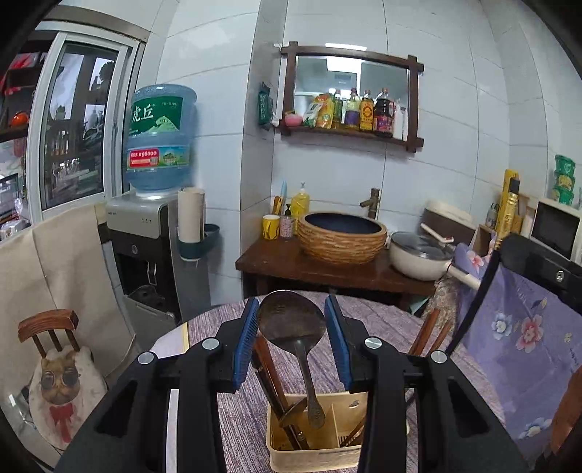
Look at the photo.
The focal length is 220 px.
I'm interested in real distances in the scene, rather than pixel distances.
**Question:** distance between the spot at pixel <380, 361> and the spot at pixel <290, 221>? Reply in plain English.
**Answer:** 102.6cm

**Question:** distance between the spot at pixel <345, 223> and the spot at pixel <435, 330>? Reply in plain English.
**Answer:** 66.6cm

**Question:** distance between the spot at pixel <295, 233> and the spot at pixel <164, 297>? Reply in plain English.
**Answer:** 69.1cm

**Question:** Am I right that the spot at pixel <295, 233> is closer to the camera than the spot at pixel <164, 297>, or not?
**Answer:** No

